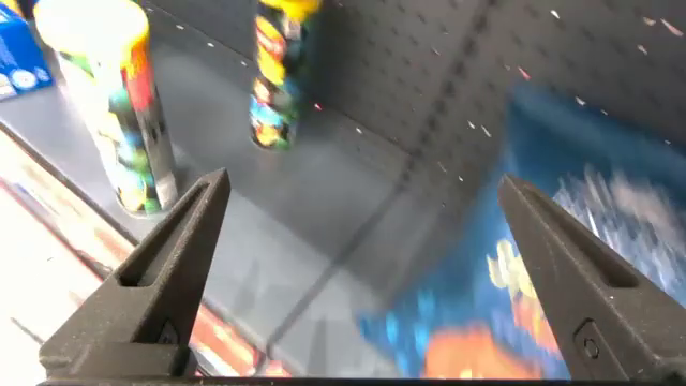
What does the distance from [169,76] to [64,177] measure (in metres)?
0.236

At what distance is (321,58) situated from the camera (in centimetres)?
49.9

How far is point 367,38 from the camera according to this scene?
44.1 cm

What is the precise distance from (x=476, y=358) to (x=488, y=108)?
269mm

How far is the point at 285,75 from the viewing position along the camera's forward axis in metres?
0.416

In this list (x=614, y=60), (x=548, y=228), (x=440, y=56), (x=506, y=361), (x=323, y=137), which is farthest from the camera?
(x=323, y=137)

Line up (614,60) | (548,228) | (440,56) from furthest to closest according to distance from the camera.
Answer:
1. (440,56)
2. (614,60)
3. (548,228)

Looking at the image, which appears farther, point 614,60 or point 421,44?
point 421,44

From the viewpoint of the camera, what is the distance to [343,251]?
0.424 meters

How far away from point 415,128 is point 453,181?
0.088m

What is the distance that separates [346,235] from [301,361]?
0.156 meters

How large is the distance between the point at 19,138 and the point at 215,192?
0.506 m

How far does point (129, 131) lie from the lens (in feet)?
0.988

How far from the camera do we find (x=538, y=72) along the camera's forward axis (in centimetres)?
35.5

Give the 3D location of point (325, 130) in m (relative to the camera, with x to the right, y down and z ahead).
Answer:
(-0.026, -0.097, 0.548)

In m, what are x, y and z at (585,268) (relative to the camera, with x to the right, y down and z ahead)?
(0.056, 0.018, 0.081)

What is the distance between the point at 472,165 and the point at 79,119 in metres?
0.530

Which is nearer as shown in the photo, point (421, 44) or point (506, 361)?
point (506, 361)

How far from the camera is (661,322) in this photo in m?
0.068

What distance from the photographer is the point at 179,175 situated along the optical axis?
0.446 metres

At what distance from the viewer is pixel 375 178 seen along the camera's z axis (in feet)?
1.680

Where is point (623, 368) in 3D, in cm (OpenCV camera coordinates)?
(5.5, 3.4, 6.9)

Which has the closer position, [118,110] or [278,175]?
[118,110]
